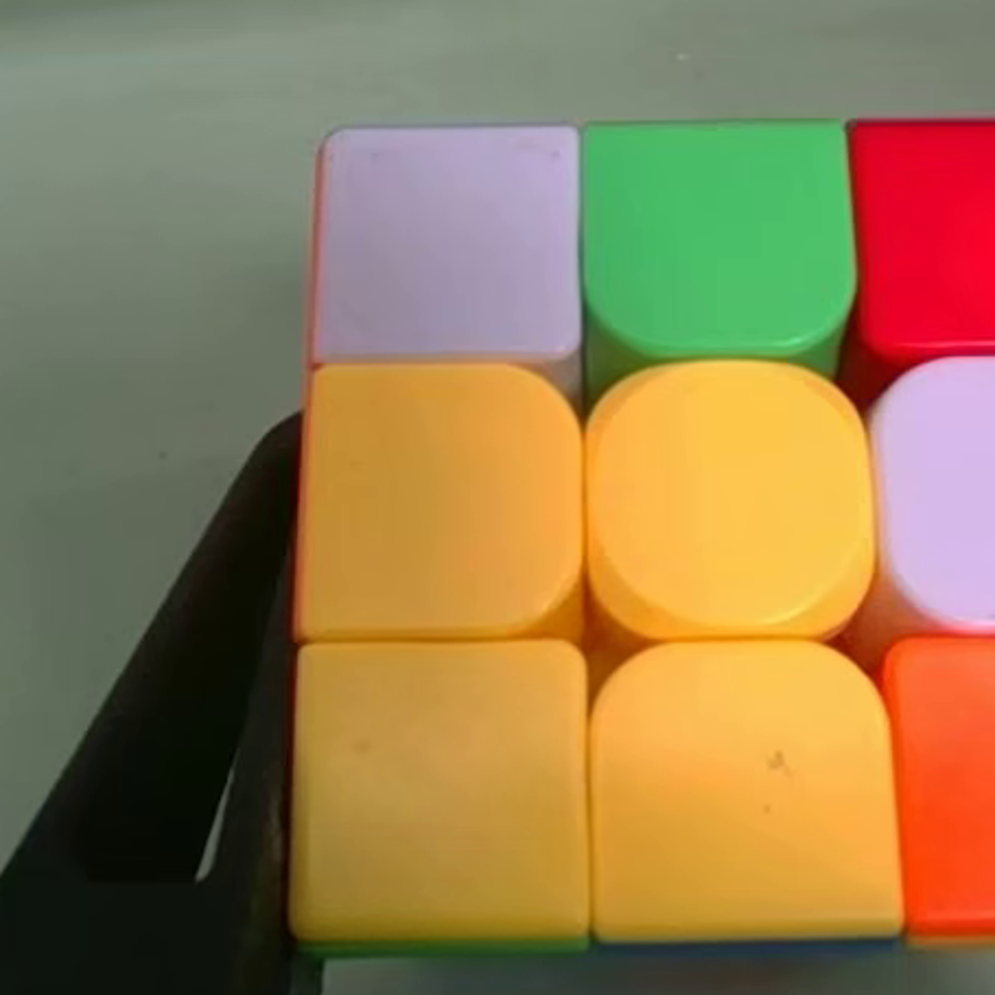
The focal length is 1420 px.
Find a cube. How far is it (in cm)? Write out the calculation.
Position in the image: (729, 530)
Edge pixels: (587, 501), (873, 501)
Size in the image = 873 - 587 = 286 px
Real size ≈ 2.0 cm
Distance from the camera = focal length · real size / size in the image = 1420 · 2.0 / 286 = 9.9 cm
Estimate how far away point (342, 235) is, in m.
0.10
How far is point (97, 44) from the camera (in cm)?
16.8
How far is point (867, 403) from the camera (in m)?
0.11
